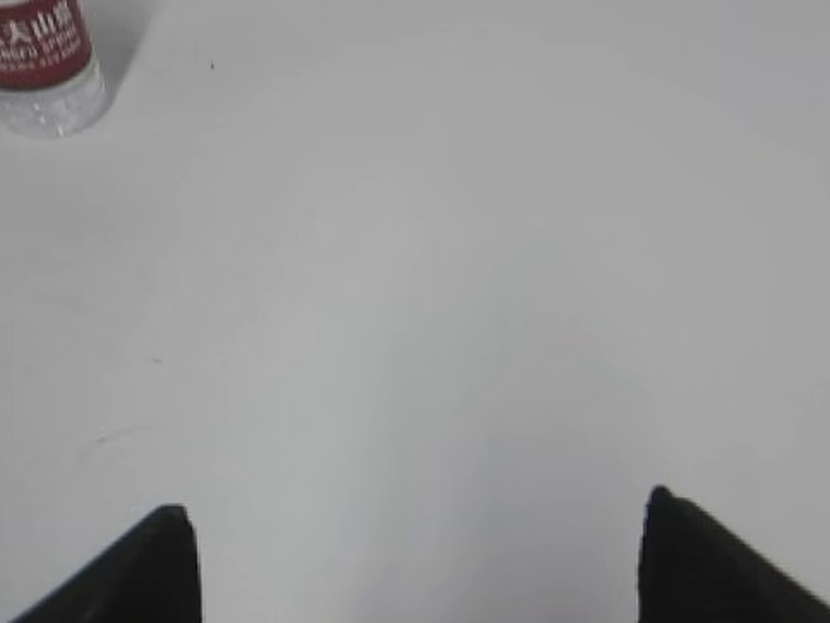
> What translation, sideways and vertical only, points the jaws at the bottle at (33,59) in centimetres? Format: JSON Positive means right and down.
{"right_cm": -18.9, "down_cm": -4.4}
